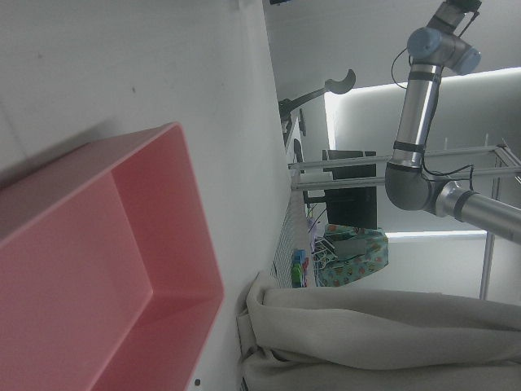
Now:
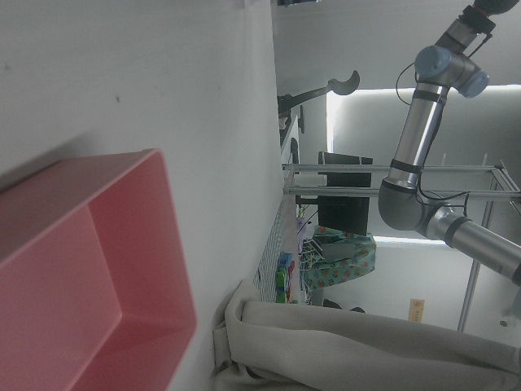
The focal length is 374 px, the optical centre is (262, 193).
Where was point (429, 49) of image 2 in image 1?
[419, 31]
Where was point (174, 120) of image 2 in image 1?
[184, 112]
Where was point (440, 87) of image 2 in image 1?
[434, 66]
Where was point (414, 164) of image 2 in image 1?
[417, 143]
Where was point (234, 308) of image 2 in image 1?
[254, 295]
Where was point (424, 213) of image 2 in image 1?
[431, 190]
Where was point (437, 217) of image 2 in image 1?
[444, 193]
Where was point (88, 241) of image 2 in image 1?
[118, 219]
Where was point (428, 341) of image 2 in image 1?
[447, 310]
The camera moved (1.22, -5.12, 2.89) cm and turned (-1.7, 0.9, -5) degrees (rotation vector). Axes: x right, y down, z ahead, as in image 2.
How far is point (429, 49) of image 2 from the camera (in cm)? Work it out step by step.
In image 1: (419, 31)
Lens distortion: small
Corrected for the turn = (419, 31) rotated by (1.7, -0.9, 5) degrees = (428, 33)
Shift in y = 33 - 49 = -16 px
Pixels from centre = 33 - 193 = -160 px
Depth = (focal length × move down - pixels from centre × move ahead) / shift = (374 × (-5.12) - (-160) × 2.89) / (-16) = (-1914.88 - (-462.4)) / (-16) = -1452.48 / (-16) = 90.8 cm
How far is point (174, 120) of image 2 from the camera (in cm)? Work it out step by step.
In image 1: (184, 112)
Lens distortion: small
Corrected for the turn = (184, 112) rotated by (1.7, -0.9, 5) degrees = (185, 93)
Shift in y = 93 - 120 = -27 px
Pixels from centre = 93 - 193 = -100 px
Depth = (focal length × move down - pixels from centre × move ahead) / shift = (374 × (-5.12) - (-100) × 2.89) / (-27) = (-1914.88 - (-289)) / (-27) = -1625.88 / (-27) = 60.2 cm
